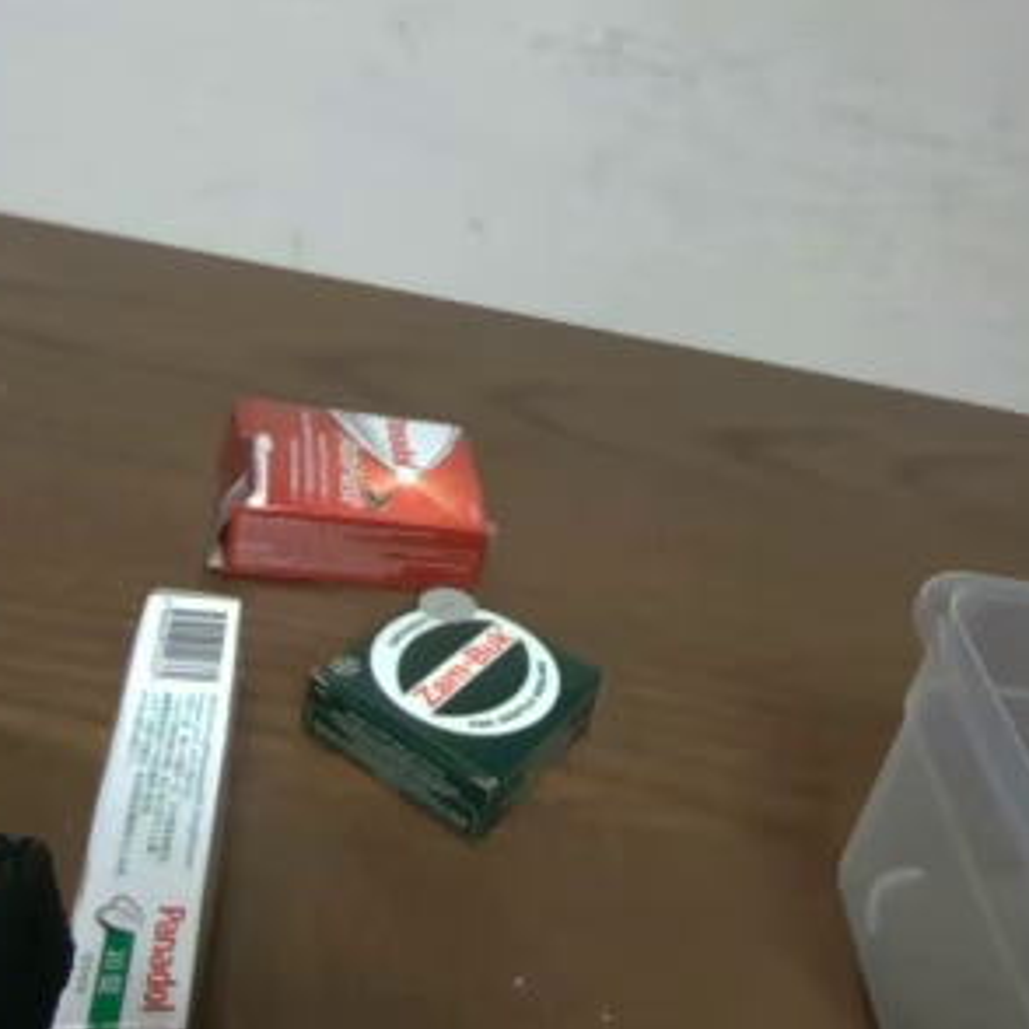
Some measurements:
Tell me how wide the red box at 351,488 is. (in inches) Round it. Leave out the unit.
3
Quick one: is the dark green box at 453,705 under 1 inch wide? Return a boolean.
false
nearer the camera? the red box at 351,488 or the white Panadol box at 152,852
white Panadol box
